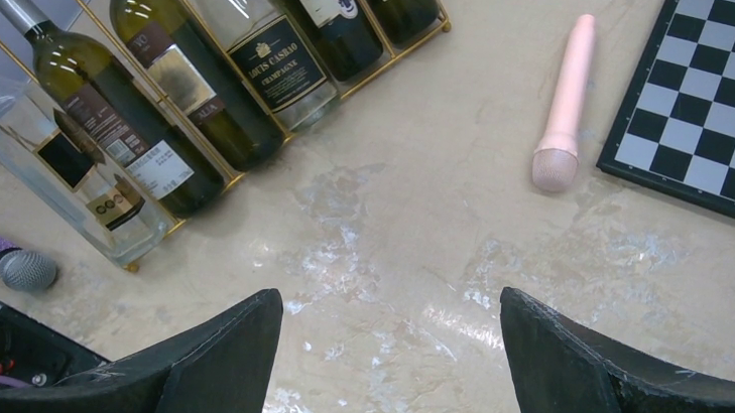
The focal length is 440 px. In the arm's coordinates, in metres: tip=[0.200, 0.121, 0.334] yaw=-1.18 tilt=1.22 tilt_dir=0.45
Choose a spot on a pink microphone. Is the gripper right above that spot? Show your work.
Pink microphone: at (565, 102)
Where the gripper would land: (438, 394)
Gap right in the image ≈ 0.156 m
Gap up in the image ≈ 0.301 m
Image right, in the arm's axes = (cos(yaw), sin(yaw)) = (cos(-1.18), sin(-1.18)) = (0.381, -0.925)
Image up, in the arm's axes = (-sin(yaw), cos(yaw)) = (0.925, 0.381)
Move = gap right × image right + gap up × image up = 0.156 × (0.381, -0.925) + 0.301 × (0.925, 0.381) = (0.338, -0.030) m
New position = tip + move = (0.200, 0.121) + (0.338, -0.030) = (0.538, 0.091) m
Distance to move = √(0.338² + (-0.030)²) = 0.339 m
Lined up (within 0.02 m)? 0.339 ≥ 0.02, so no
